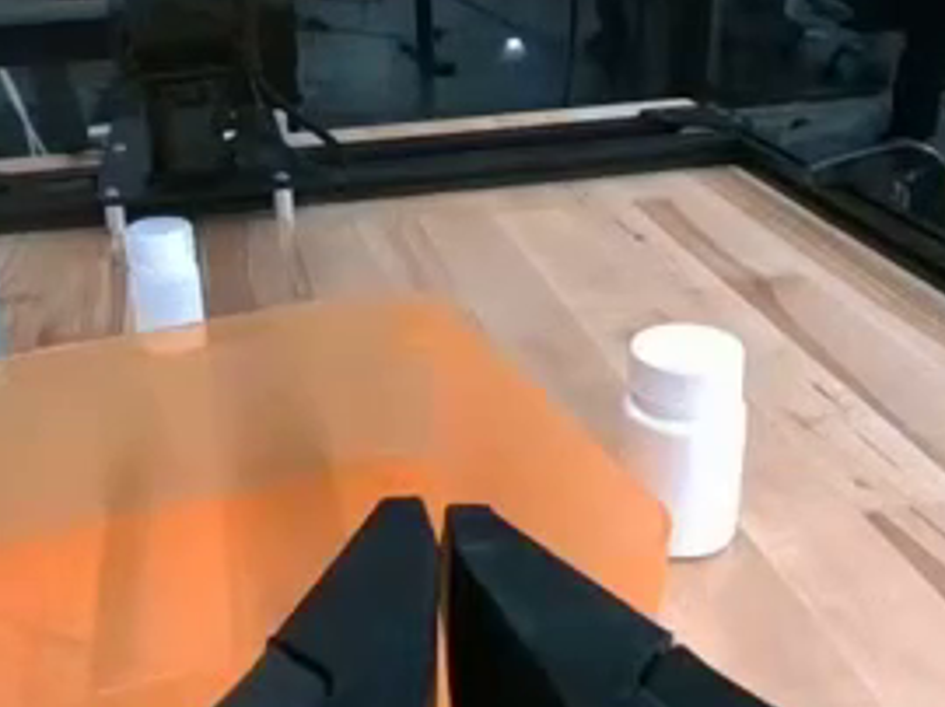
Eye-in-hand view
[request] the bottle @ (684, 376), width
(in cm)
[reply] 3.7 cm
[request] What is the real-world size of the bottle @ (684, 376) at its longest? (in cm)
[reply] 7.6 cm
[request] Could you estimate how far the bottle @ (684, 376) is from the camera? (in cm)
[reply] 35.2 cm
